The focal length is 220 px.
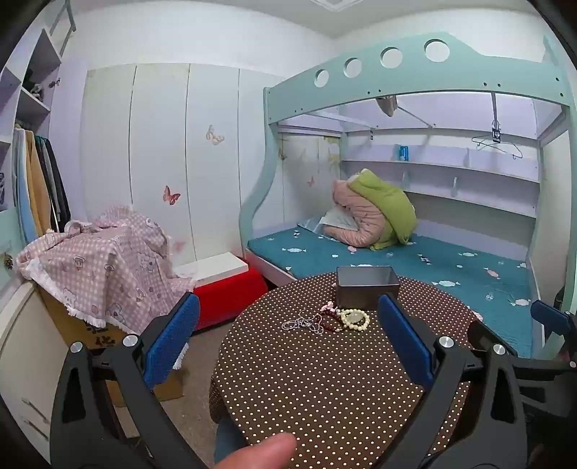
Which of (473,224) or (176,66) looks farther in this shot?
(473,224)

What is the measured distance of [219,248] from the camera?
1615 millimetres

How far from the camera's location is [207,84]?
124.7 centimetres

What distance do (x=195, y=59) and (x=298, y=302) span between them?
171.2 centimetres

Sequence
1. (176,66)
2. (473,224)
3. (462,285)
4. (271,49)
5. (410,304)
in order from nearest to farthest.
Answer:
1. (410,304)
2. (462,285)
3. (176,66)
4. (473,224)
5. (271,49)

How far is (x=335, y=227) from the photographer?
1.669m

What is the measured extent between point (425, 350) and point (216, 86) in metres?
1.749

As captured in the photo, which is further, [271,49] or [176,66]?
[271,49]

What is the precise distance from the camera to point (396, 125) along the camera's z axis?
1.612 meters

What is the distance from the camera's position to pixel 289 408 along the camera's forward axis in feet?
0.801

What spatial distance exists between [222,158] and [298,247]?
846 millimetres

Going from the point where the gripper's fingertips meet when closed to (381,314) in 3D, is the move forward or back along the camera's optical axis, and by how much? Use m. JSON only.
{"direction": "back", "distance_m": 0.027}

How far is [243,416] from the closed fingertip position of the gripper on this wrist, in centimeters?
25.5

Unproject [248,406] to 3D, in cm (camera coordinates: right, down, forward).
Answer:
(-5.9, 25.5, 24.7)

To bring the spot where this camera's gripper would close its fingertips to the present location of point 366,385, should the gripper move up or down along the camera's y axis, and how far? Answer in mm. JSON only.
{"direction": "down", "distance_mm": 206}

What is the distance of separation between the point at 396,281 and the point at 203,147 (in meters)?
1.427

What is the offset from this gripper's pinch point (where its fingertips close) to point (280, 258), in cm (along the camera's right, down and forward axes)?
(-5.4, 13.3, 129.9)

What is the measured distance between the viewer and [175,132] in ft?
4.024

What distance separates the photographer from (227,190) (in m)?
1.559

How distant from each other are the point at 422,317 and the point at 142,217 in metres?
1.298

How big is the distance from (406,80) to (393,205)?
2.987 feet

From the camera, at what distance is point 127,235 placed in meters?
0.767

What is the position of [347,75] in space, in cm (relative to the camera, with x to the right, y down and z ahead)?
(31.2, -82.7, 92.3)

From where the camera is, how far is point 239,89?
1398 millimetres

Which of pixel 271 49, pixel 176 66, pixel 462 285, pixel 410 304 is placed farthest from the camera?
pixel 271 49

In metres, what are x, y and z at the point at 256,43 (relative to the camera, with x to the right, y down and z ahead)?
(-0.277, -1.604, 1.357)

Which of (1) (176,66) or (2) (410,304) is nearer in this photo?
(2) (410,304)
